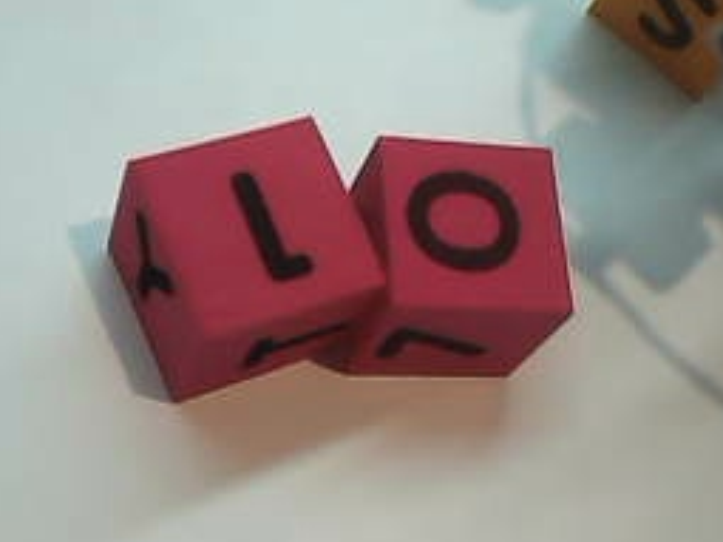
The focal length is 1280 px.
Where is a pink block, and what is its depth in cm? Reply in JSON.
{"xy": [239, 239], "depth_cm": 31.5}
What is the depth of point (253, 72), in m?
0.39
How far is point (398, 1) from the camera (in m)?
0.42
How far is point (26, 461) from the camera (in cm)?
32.9
